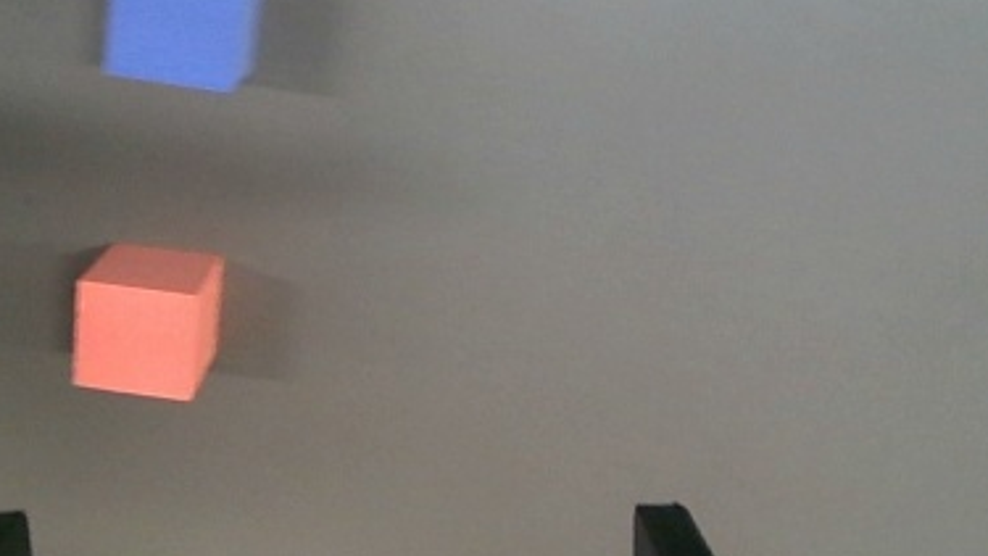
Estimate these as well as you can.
The orange block at (x=146, y=306) closer than 66 cm to the fingertips?
Answer: Yep
left or right of the gripper, the blue block at (x=180, y=6)?
Answer: Left
What is the depth gap between the gripper fingertips and the blue block at (x=180, y=6), along the approach direction only (centimetres)?
Answer: 32.8 cm
